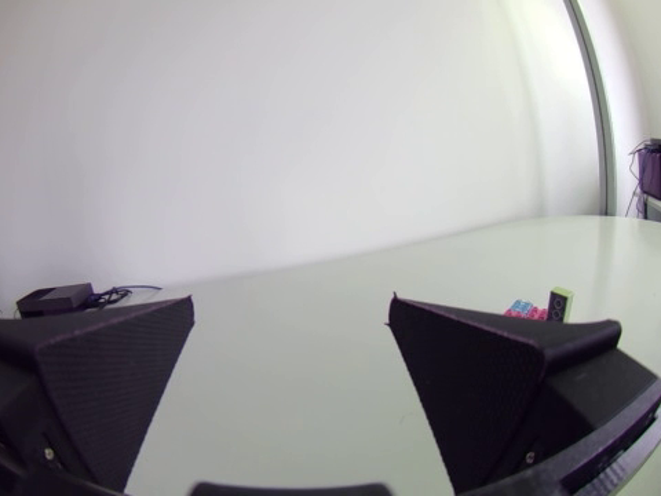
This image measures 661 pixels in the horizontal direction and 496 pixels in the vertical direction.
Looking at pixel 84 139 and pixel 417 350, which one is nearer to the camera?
pixel 417 350

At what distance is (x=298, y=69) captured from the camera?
686mm

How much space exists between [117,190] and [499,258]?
94.9cm

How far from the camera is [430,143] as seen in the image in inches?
31.73

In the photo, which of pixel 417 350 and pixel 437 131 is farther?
pixel 437 131

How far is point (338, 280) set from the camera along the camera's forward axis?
26.61 inches

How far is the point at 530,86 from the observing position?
83.9 centimetres

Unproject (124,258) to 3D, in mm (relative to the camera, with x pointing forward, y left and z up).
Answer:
(708, 547, -37)

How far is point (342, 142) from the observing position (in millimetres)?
756

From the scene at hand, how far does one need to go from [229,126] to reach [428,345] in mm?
732

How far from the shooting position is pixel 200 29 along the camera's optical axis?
60.1 centimetres

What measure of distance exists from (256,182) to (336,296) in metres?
0.347

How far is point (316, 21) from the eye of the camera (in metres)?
0.661

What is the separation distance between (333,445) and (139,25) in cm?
96.8

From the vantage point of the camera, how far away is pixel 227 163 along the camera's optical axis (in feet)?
2.328

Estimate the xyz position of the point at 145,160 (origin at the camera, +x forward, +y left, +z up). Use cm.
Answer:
(66.0, 45.8, 21.5)

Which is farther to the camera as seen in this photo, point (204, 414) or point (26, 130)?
point (26, 130)

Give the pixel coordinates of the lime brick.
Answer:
(562, 303)
